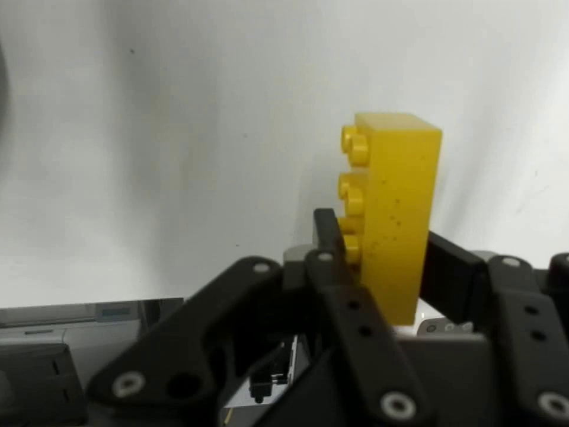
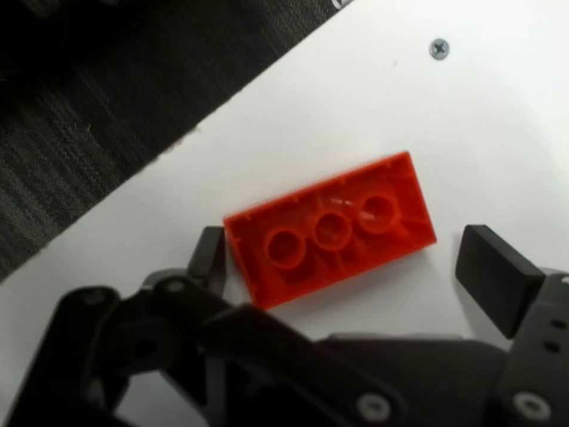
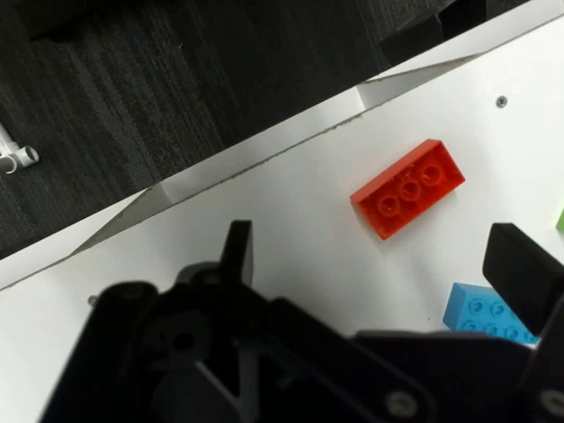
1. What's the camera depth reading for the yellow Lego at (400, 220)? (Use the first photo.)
Roughly 12.7 centimeters from the viewpoint.
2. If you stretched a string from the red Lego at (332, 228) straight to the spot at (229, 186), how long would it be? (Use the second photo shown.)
Estimated: 4.0 centimeters.
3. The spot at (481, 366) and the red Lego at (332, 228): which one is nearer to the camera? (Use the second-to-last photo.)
The spot at (481, 366), I think.
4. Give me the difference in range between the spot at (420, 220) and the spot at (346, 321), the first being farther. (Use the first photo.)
I'd say 3.7 centimeters.
